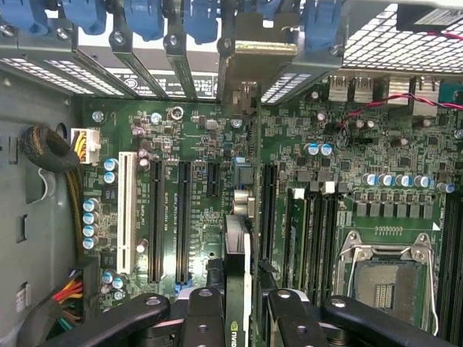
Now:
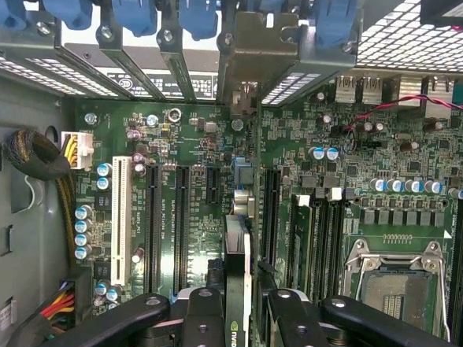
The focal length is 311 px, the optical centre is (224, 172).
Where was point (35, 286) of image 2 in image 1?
[46, 272]
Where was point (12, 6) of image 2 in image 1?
[36, 15]
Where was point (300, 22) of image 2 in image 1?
[291, 28]
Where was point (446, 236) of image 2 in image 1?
[434, 228]
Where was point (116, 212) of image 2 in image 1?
[122, 205]
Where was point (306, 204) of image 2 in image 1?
[301, 197]
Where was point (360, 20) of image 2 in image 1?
[346, 25]
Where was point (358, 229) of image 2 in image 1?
[351, 221]
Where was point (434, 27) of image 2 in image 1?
[413, 32]
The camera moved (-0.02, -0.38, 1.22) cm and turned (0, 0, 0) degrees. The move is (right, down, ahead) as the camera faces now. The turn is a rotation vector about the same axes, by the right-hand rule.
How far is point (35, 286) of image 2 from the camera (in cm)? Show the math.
Same point in image 1: (46, 272)
Lens distortion: small
Without the rotation = (46, 272) rotated by (0, 0, 0) degrees = (46, 272)
Parallax in y = 272 - 286 = -14 px
Pixels from centre = 272 - 172 = 100 px
Depth = (focal length * move down - pixels from centre * move ahead) / parallax = (311 * (-0.38) - 100 * 1.22) / (-14) = (-118.18 - 122) / (-14) = -240.18 / (-14) = 17.2 cm
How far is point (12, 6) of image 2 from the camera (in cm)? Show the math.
Same point in image 1: (36, 15)
Lens distortion: small
Without the rotation = (36, 15) rotated by (0, 0, 0) degrees = (36, 15)
Parallax in x = 36 - 12 = 24 px
Pixels from centre = 36 - 224 = -188 px
Depth = (focal length * move right - pixels from centre * move ahead) / parallax = (311 * (-0.02) - (-188) * 1.22) / 24 = (-6.22 - (-229.36)) / 24 = 223.14 / 24 = 9.3 cm
